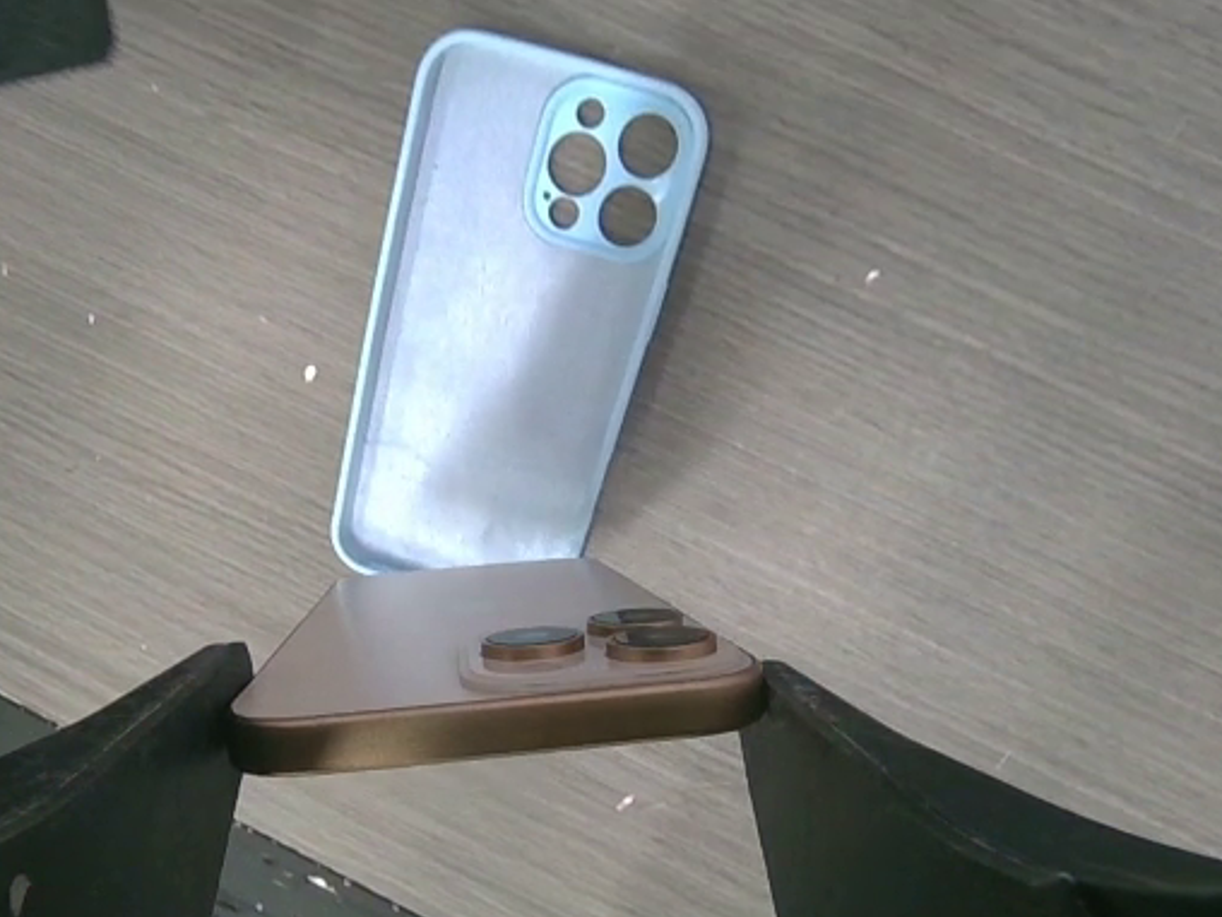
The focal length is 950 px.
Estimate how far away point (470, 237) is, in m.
0.276
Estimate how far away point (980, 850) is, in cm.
7.0
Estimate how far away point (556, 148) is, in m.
0.263
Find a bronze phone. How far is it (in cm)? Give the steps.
Location: (496, 684)
Endpoints: (253, 681), (733, 643)
Span in the image = √((733 − 253)² + (681 − 643)²) = 482 px
Real span ≈ 7.1 cm
Distance = focal length × real span ÷ span in the image = 950 × 7.1 ÷ 482 = 14.0 cm
